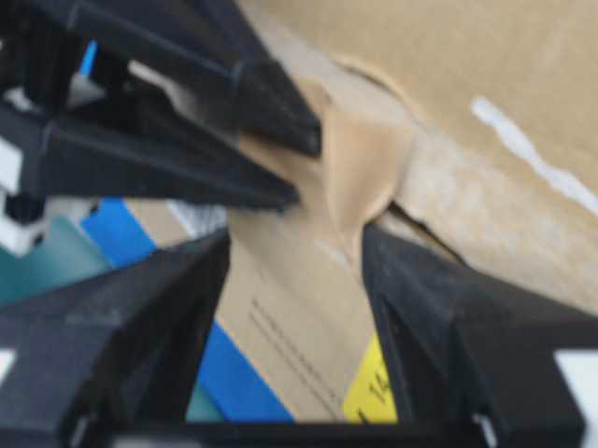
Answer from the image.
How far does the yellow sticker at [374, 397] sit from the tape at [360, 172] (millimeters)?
71 mm
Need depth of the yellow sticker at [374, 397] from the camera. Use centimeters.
18.1 cm
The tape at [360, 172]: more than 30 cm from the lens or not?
no
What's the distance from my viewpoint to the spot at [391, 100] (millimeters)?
158 mm
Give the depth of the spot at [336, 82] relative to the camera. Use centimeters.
17.1 cm
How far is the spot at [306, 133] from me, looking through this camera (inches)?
6.4 in
